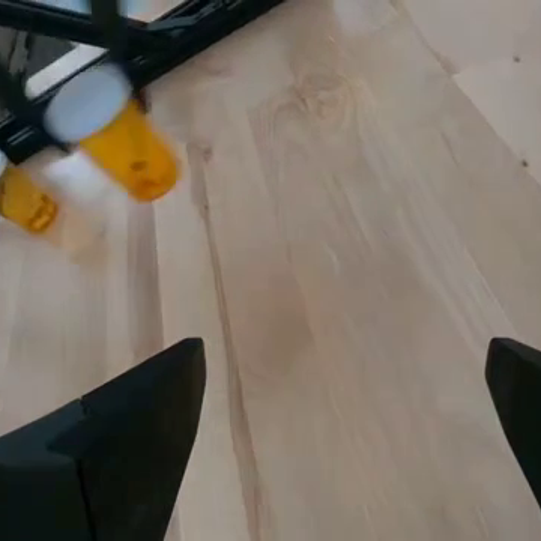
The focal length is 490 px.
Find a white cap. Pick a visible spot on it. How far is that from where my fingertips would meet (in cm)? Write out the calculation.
Where the fingertips would meet: at (344, 355), depth: about 10.9 cm
White cap: at (90, 98), depth: about 25.3 cm
Forward = object depth - fingertip depth = 25.3 - 10.9 = 14.4 cm
Right of the fingertips: about -11.9 cm
Down from the fingertips: about -11.0 cm
Distance = sqrt(forward^2 + right^2 + down^2) = sqrt(14.4^2 + (-11.9)^2 + (-11.0)^2) = 21.7 cm
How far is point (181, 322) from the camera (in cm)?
30.9
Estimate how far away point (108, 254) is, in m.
0.376
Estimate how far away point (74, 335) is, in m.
0.346
